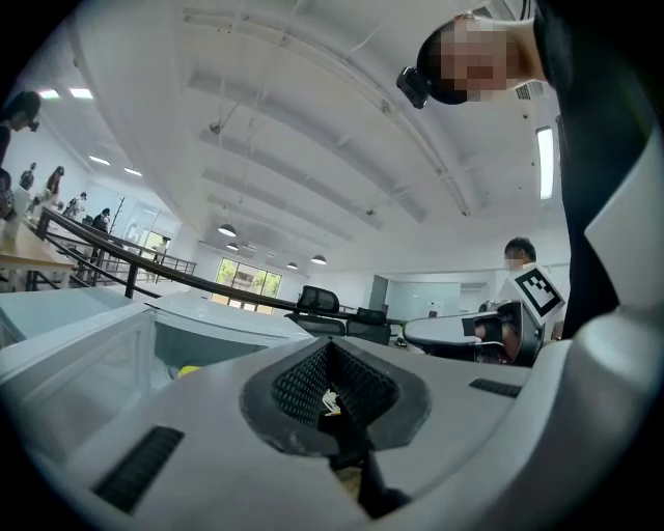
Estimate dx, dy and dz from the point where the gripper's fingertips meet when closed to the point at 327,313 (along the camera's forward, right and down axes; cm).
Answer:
(106.2, -2.2, 33.7)

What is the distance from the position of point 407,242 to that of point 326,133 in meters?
3.48

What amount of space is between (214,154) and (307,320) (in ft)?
14.29

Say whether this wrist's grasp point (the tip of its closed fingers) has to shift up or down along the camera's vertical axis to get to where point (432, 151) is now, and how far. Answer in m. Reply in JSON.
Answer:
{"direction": "up", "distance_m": 1.693}

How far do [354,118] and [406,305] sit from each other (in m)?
5.14

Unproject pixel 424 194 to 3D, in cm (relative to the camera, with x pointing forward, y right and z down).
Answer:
(290.8, 205.3, -147.7)

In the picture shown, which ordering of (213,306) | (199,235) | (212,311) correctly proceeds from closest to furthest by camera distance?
(212,311) → (213,306) → (199,235)

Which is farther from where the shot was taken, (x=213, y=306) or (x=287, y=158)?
(x=287, y=158)

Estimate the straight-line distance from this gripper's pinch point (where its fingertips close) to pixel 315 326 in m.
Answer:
1.06

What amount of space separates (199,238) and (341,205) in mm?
5506

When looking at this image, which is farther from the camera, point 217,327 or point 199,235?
point 199,235

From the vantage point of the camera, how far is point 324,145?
90.37 inches

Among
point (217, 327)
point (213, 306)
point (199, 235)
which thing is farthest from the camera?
point (199, 235)

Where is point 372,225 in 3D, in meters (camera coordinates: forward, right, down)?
(4.597, 1.330, -1.143)

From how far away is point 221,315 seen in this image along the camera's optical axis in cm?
36.3

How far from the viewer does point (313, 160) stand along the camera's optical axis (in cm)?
296.2

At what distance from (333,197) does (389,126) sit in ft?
7.56

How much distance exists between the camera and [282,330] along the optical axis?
412 millimetres

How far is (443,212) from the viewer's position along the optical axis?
3162 mm

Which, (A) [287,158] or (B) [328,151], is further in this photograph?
(A) [287,158]

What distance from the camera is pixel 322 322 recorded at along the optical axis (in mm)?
1129

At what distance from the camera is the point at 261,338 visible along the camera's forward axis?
351 millimetres

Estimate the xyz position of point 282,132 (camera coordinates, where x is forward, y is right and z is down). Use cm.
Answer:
(234.2, -85.6, -242.5)

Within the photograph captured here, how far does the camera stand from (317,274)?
6282 mm

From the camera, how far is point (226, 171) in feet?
11.22

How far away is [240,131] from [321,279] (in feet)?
17.02

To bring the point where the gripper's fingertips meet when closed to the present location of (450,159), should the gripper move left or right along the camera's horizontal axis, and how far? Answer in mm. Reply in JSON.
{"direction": "right", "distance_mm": 1841}
